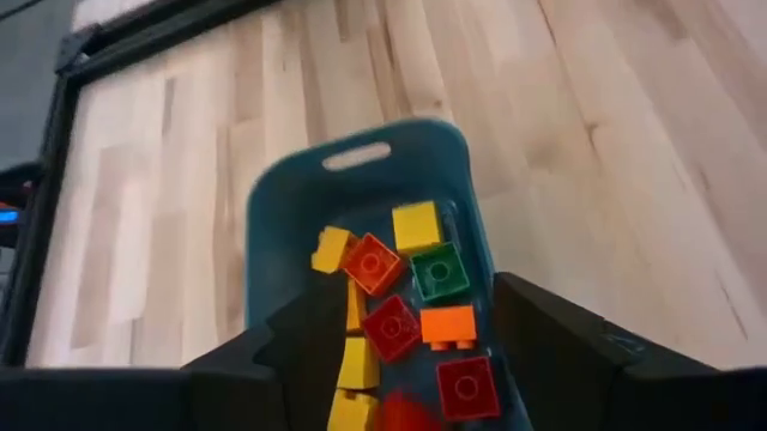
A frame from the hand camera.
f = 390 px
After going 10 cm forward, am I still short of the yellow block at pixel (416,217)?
Yes
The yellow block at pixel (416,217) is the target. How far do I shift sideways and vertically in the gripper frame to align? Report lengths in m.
0.009 m right; 0.033 m down
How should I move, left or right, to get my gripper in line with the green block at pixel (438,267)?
Right
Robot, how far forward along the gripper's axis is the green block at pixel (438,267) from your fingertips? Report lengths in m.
0.135 m
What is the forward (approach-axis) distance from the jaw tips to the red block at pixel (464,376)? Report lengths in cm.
8.6 cm
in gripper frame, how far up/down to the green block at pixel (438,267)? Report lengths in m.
0.062 m down
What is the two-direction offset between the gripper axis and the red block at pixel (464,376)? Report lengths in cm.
3.5 cm right; 10.9 cm down
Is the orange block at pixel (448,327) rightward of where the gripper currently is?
Yes
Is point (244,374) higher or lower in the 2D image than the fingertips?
Lower
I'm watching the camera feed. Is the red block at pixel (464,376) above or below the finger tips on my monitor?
Below
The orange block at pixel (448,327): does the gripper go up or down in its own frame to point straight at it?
Down
